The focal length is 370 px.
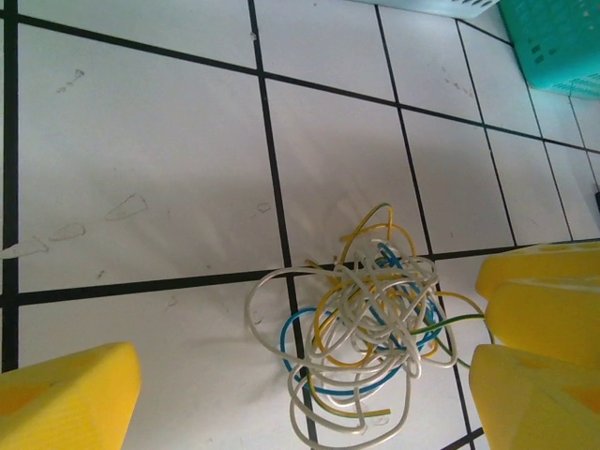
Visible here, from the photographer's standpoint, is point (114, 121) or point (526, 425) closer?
point (526, 425)

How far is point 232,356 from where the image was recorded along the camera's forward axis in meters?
0.144

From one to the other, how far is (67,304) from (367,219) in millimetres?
142

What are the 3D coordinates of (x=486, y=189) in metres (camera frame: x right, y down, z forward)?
(0.139, -0.027, 0.272)

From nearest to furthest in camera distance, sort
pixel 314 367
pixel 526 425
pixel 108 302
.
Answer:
pixel 526 425
pixel 108 302
pixel 314 367

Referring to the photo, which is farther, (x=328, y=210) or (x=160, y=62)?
(x=328, y=210)

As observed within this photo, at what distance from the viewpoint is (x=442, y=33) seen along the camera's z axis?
0.293 meters

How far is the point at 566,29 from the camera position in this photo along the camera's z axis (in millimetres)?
313

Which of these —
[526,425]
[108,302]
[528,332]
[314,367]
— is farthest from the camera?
[314,367]

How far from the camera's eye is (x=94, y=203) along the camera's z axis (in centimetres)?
13.1

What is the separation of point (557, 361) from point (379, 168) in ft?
0.493

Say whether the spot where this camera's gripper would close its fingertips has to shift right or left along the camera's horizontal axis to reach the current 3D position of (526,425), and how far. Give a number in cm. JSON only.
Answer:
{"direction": "right", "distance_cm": 4.4}

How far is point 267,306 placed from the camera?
15.7cm

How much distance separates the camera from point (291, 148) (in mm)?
184

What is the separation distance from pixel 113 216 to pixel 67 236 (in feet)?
0.053

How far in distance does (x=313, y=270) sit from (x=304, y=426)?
0.214 feet

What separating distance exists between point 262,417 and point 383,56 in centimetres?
22.4

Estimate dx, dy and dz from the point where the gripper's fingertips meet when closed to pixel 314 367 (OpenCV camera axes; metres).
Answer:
(0.005, 0.021, 0.053)

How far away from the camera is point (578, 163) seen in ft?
1.253

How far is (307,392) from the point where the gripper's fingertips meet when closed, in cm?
7.4

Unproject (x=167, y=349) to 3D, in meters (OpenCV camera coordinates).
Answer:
(-0.047, 0.044, 0.132)

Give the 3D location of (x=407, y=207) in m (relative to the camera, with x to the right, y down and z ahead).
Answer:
(0.065, -0.012, 0.220)

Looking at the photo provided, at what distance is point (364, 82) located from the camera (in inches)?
8.91

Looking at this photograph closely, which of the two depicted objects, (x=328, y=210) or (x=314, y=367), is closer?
(x=314, y=367)

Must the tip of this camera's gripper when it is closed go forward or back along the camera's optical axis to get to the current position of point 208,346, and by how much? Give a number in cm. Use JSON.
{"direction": "forward", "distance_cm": 4.6}

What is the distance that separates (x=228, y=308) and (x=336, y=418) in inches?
2.74

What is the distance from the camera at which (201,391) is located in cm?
13.5
